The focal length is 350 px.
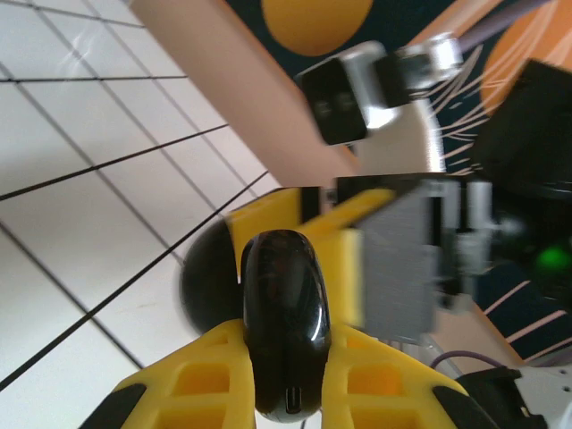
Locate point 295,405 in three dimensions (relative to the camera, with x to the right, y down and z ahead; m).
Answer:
(0.002, 0.041, 0.077)

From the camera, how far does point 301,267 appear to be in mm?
80

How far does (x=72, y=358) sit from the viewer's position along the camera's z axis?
0.216 m

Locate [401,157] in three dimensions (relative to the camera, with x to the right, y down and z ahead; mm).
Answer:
(59, -29, 176)

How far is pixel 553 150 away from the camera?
0.176m

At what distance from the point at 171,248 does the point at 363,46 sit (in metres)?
0.246

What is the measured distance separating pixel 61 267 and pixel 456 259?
247mm

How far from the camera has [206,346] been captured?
0.078 meters

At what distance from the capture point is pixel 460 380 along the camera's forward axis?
36.9 centimetres

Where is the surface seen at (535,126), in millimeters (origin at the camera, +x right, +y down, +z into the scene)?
(128, -46, 178)

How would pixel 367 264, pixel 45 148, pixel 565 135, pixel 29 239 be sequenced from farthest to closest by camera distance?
pixel 45 148 → pixel 29 239 → pixel 565 135 → pixel 367 264

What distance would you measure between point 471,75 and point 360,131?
46.7cm

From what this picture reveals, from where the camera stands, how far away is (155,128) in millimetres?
423

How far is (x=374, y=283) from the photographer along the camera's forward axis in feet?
0.382

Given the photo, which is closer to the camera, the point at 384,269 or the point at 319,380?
the point at 319,380

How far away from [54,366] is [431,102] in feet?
1.896

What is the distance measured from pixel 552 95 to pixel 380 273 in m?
0.137

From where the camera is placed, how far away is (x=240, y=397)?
0.061m

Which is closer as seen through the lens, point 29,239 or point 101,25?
point 29,239

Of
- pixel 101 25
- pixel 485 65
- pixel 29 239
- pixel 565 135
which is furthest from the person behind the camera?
pixel 485 65

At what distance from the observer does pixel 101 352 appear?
0.758 feet

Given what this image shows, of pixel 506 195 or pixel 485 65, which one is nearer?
pixel 506 195

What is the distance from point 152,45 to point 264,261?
57.3cm
